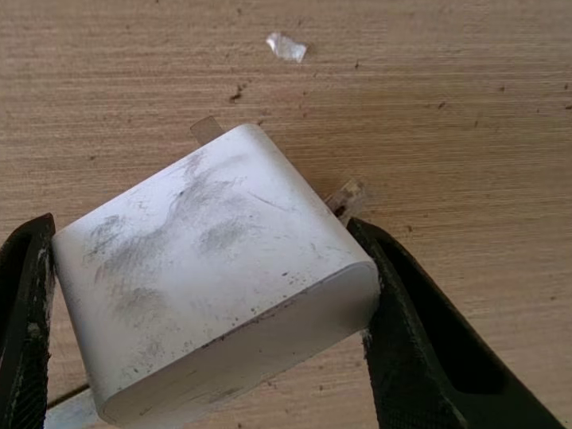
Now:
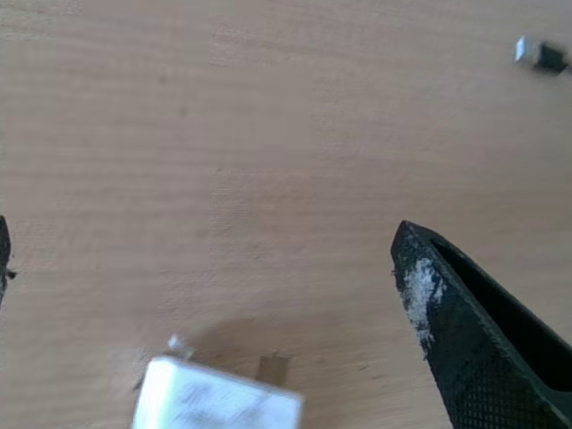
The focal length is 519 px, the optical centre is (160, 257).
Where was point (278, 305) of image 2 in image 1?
[408, 18]
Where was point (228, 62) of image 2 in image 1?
out of view
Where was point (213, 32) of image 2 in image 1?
out of view
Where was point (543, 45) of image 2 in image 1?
out of view
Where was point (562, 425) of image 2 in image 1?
on the gripper
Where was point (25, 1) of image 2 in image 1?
out of view
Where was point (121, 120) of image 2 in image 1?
out of view
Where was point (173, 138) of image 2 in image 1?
out of view
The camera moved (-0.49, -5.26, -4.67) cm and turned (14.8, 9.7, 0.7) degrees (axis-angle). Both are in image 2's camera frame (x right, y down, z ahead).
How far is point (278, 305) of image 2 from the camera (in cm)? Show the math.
Match in image 1: (408, 18)
Lens distortion: small
Corrected for the turn = (408, 18) rotated by (-14.8, -9.7, -0.7) degrees = (291, 173)
Shift in y = 173 − 305 = -132 px
Pixels from centre = 173 − 257 = -84 px
Depth = (focal length × move down − pixels from centre × move ahead) / shift = (519 × (-5.26) − (-84) × (-4.67)) / (-132) = (-2729.94 − 392.28) / (-132) = -3122.22 / (-132) = 23.7 cm
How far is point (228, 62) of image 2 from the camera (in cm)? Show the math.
Match in image 1: out of view, so can't triangulate
Depth ≈ 24.0 cm
